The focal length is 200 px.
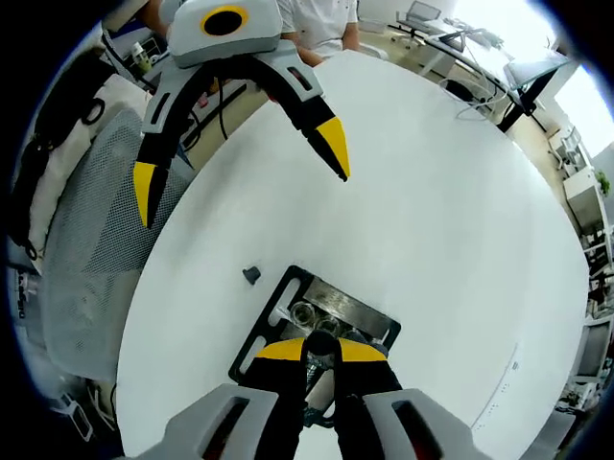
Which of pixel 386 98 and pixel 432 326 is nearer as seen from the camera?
pixel 432 326

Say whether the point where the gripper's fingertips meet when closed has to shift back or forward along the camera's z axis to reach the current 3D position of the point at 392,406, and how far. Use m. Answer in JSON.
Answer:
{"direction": "back", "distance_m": 0.080}

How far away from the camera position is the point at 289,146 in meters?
0.249

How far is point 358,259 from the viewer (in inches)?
8.44

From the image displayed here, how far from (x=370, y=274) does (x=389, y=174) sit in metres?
0.129

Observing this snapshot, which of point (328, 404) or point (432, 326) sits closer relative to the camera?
point (328, 404)

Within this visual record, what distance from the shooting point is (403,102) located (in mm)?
277

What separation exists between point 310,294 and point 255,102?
1621mm

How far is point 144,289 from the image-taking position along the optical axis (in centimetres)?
20.5

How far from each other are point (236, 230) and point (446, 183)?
28.6cm

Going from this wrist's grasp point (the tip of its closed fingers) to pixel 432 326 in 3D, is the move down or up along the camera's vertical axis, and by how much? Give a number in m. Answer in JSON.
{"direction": "down", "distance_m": 0.036}

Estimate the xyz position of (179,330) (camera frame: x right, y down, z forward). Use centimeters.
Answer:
(-16.8, 10.9, 19.5)

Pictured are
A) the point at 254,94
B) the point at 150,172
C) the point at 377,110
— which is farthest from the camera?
the point at 254,94

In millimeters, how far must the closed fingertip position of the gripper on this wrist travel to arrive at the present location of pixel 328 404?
104

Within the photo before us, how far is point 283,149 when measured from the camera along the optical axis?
0.247 m

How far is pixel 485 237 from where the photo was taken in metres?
0.219

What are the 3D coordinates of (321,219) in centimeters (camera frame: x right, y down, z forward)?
(0.7, -2.5, 22.5)

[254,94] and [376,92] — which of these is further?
[254,94]

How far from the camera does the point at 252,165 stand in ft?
0.795

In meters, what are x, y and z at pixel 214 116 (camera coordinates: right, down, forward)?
(-0.753, -0.943, 1.164)

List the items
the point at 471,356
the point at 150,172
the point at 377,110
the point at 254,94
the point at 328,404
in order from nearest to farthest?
the point at 150,172 < the point at 328,404 < the point at 471,356 < the point at 377,110 < the point at 254,94

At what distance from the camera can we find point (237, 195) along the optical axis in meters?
0.233

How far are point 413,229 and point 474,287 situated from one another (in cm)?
12.1

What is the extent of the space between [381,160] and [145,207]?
263mm

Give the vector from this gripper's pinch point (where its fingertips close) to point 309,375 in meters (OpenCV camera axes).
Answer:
(-0.010, 0.057, 0.030)

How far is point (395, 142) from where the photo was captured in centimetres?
25.2

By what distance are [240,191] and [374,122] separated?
0.721ft
